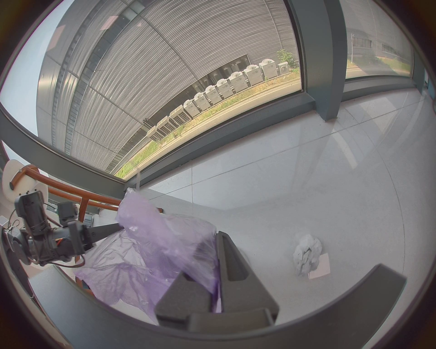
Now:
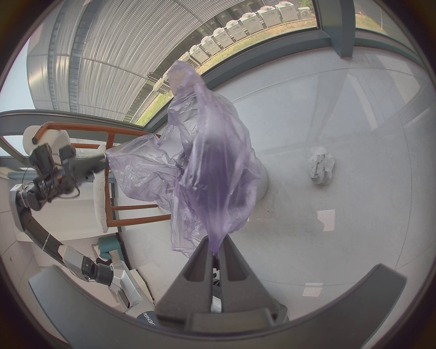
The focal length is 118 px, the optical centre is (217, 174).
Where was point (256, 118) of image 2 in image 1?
[238, 200]
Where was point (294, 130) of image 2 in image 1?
[278, 215]
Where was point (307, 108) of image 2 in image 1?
[292, 188]
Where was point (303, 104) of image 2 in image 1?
[288, 184]
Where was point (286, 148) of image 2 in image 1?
[270, 236]
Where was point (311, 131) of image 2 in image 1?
[297, 215]
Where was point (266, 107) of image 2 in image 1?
[249, 187]
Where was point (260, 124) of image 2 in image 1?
[242, 207]
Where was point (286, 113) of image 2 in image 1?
[269, 195]
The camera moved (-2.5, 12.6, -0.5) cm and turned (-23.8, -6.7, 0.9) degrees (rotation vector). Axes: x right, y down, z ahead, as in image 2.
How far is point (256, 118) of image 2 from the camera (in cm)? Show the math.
In image 1: (238, 200)
Lens distortion: too large to triangulate
Depth by eye ≈ 40.5 cm
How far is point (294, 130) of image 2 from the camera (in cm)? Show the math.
In image 1: (278, 215)
Lens distortion: too large to triangulate
Depth by eye ≈ 32.8 cm
